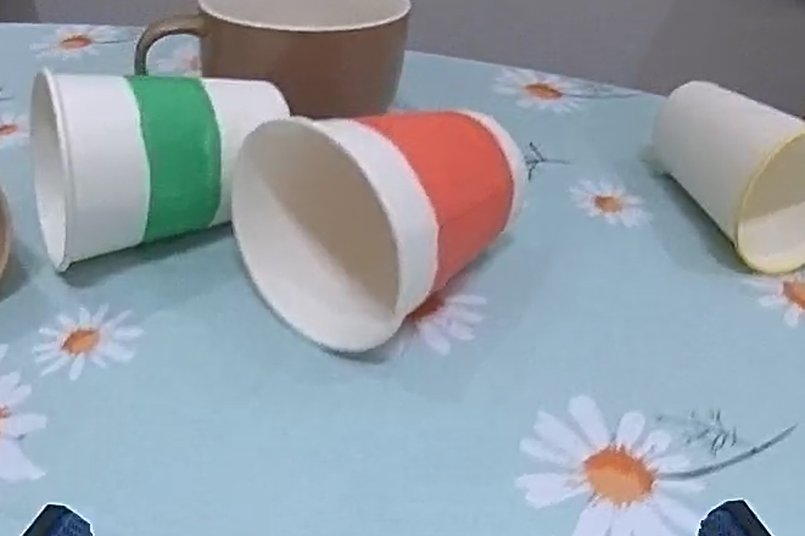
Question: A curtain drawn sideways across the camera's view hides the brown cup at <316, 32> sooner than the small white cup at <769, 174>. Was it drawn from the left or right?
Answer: left

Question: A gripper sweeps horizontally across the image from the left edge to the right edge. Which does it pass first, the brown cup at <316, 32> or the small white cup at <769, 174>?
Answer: the brown cup

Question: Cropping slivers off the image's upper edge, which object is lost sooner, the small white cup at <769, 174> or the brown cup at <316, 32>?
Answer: the brown cup

